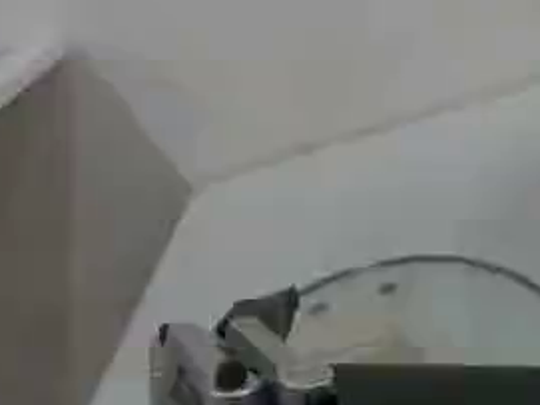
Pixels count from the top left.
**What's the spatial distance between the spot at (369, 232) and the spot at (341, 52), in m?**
0.228 meters

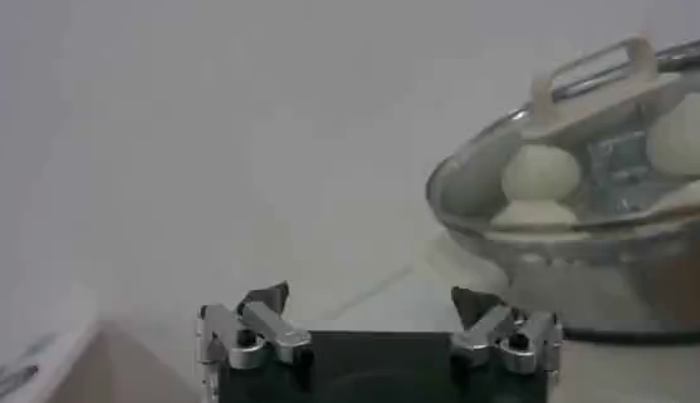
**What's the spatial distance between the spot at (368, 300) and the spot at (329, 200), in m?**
0.179 meters

